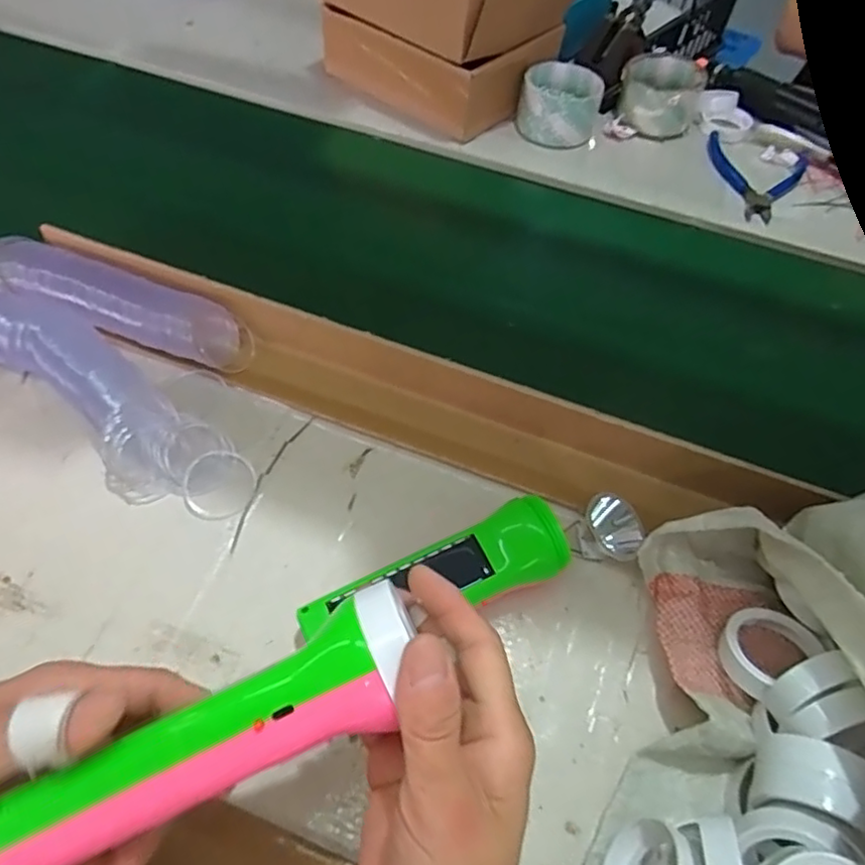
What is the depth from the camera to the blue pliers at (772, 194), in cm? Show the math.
Edges: (706, 142), (805, 172)
Physical size across the view ≈ 10.7 cm
Size in pixels = sqrt((805 - 706)^2 + (172 - 142)^2) = 103 px
Focal length ≈ 640 px
Depth = focal length * physical size / size in pixels = 640 * 10.7 / 103 = 66.5 cm
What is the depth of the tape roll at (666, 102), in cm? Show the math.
Edges: (621, 87), (704, 87)
Physical size across the view ≈ 9.2 cm
Size in pixels = 704 - 621 = 83 px
Depth = focal length * physical size / size in pixels = 640 * 9.2 / 83 = 70.9 cm
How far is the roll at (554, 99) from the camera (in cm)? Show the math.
Edges: (517, 104), (600, 104)
Physical size across the view ≈ 9.0 cm
Size in pixels = 600 - 517 = 83 px
Depth = focal length * physical size / size in pixels = 640 * 9.0 / 83 = 69.4 cm
